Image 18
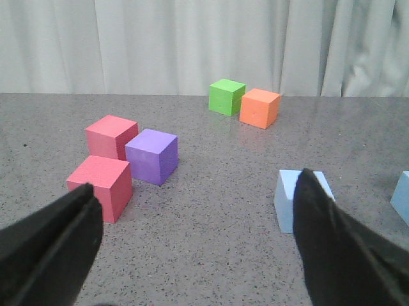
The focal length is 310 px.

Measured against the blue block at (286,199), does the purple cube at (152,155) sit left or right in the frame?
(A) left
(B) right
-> A
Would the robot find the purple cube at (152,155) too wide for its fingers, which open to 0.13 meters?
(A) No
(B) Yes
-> A
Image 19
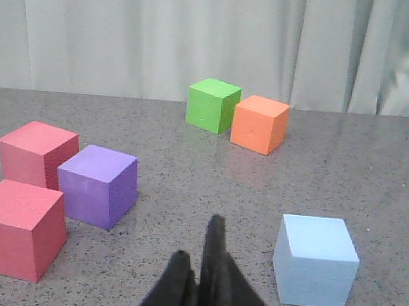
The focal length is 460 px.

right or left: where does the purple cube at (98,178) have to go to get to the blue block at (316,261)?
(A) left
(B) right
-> B
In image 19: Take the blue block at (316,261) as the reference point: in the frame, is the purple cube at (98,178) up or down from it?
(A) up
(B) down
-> A
